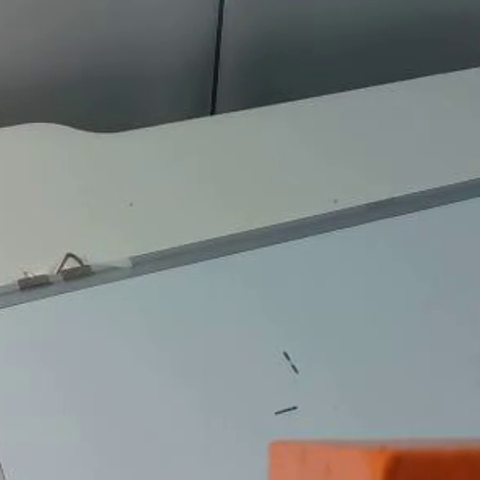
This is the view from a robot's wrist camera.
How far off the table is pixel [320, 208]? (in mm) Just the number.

0

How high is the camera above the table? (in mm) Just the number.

419

